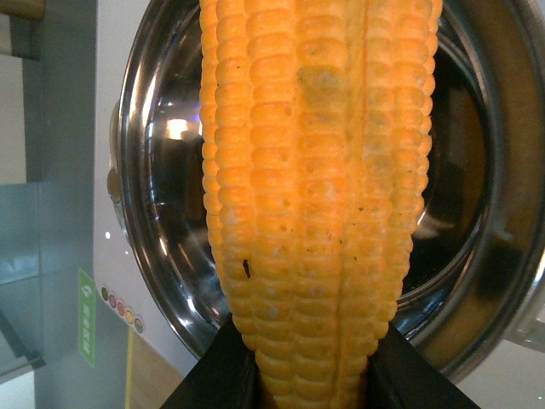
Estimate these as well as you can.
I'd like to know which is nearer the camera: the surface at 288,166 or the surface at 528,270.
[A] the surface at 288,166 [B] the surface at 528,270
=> [A] the surface at 288,166
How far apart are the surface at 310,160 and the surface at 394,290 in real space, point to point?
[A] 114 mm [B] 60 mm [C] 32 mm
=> [C] 32 mm
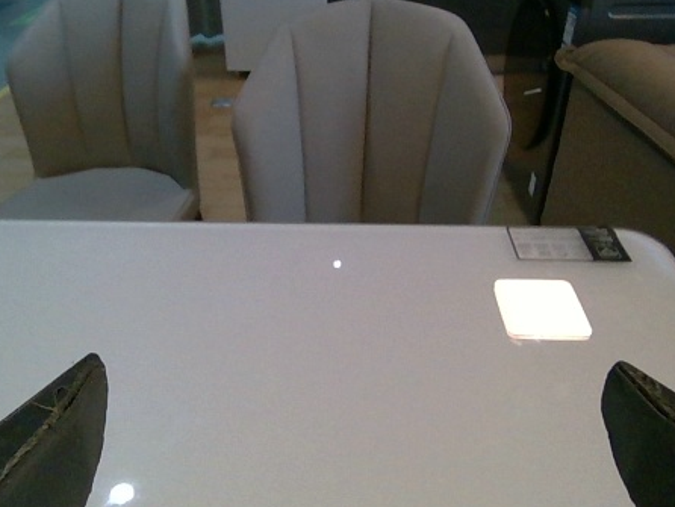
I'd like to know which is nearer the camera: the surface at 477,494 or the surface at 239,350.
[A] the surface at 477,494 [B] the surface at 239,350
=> [A] the surface at 477,494
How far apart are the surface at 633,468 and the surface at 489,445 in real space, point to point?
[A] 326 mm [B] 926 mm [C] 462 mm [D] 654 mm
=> [C] 462 mm
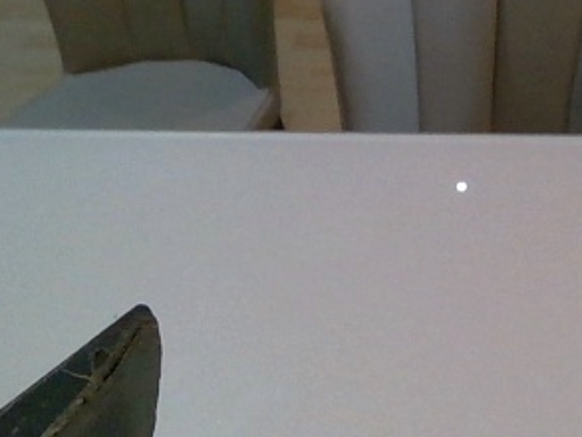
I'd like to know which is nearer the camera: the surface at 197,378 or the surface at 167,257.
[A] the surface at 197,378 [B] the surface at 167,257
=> [A] the surface at 197,378
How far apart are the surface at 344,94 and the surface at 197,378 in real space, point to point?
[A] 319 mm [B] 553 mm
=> [B] 553 mm
